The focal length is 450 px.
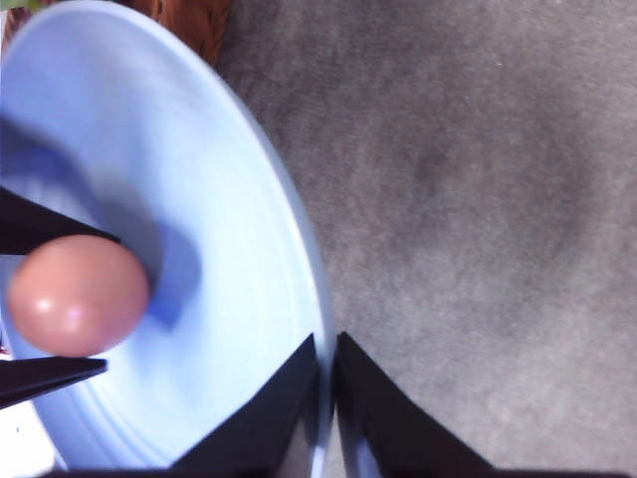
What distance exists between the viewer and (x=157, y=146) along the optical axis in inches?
6.27

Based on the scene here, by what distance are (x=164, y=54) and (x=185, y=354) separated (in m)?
0.11

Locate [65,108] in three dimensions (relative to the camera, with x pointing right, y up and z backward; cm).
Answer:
(-9.8, 4.9, -16.9)

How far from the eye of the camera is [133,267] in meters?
0.17

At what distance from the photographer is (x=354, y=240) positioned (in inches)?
9.15

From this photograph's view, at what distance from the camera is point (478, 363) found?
0.645ft

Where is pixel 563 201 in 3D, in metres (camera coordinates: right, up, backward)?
(0.093, 0.014, -0.179)

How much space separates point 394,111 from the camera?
22.1 cm

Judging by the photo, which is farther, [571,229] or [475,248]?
[475,248]

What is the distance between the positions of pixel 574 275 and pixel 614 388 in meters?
0.04

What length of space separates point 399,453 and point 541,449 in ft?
0.48

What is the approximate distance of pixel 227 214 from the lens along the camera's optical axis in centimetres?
15.0

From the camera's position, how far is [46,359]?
0.17 metres

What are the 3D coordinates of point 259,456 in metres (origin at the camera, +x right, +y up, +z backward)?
(-0.010, -0.032, -0.067)

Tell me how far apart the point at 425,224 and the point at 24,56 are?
0.17 m

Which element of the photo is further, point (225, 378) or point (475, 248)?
point (475, 248)

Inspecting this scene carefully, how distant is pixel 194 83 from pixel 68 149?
0.08m

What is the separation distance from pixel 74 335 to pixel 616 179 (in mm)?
201

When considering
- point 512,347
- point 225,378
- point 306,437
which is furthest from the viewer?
point 512,347

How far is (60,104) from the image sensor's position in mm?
168

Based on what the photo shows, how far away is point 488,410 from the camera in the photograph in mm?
194

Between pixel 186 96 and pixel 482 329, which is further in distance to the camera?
pixel 482 329

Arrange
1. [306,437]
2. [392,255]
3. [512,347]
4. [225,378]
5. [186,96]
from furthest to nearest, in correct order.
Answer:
[392,255] → [512,347] → [225,378] → [186,96] → [306,437]
